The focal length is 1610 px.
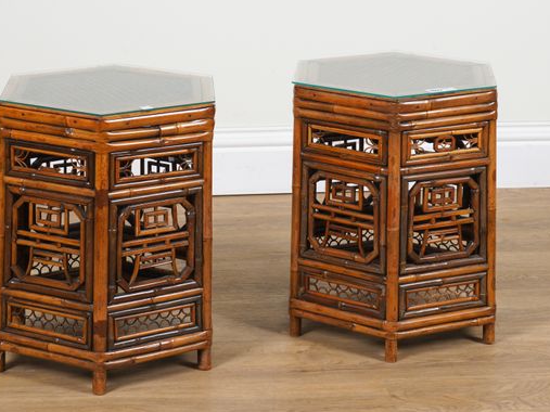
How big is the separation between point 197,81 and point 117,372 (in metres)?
0.67

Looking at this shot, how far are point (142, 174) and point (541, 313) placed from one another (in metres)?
1.19

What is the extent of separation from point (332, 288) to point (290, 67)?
1.66 metres

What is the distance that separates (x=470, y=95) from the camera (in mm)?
3523

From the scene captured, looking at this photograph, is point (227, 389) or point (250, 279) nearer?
point (227, 389)

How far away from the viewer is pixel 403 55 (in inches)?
157

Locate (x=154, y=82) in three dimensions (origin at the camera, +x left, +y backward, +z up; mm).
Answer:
(266, -3555, 272)

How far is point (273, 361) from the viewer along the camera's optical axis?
363 cm

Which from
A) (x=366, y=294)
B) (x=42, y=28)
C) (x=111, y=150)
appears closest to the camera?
(x=111, y=150)

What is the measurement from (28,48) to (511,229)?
1.64 meters

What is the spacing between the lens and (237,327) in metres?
3.89

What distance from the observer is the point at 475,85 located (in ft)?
11.7

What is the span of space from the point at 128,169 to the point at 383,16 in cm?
215

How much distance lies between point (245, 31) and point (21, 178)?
2033 mm

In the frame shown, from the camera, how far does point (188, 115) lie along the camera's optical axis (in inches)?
131

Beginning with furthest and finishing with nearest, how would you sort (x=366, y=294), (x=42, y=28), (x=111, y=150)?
(x=42, y=28), (x=366, y=294), (x=111, y=150)

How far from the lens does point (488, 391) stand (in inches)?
135

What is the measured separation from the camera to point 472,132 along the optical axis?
3.57 metres

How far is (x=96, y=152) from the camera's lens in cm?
324

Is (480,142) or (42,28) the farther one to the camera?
(42,28)

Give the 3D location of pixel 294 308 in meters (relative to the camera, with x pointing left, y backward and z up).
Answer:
(-0.05, -3.78, -0.24)

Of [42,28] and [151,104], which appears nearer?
[151,104]

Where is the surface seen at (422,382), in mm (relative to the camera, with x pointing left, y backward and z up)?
(-320, -3493, -383)
